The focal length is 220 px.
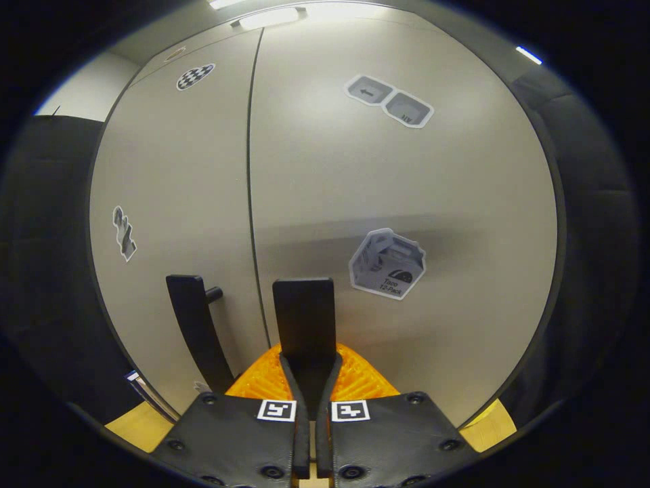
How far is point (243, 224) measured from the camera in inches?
5.14

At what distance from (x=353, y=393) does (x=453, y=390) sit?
0.474 feet

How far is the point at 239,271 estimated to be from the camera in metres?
0.134

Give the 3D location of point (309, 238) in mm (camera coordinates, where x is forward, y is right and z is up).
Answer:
(128, -9, 4)

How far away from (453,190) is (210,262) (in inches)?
6.67

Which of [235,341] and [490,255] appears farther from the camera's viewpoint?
[235,341]

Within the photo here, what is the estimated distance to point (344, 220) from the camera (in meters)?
0.125

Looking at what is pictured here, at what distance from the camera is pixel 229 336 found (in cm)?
14.0

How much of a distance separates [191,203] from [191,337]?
0.344ft

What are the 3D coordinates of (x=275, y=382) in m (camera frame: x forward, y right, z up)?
(0.081, -0.022, -0.074)

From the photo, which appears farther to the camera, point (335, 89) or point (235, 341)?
point (235, 341)

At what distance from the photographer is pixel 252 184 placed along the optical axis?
12.7 cm

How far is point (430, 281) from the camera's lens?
12.4cm

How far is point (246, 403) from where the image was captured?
55 millimetres

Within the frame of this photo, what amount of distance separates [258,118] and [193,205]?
84mm

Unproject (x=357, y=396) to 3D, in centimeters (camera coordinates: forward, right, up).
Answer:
(7.0, 1.5, -7.3)

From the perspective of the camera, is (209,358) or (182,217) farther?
(182,217)

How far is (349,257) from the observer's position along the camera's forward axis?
0.127 meters

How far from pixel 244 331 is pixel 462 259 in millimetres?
159

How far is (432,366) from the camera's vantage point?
5.08 inches

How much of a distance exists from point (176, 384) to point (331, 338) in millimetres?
230
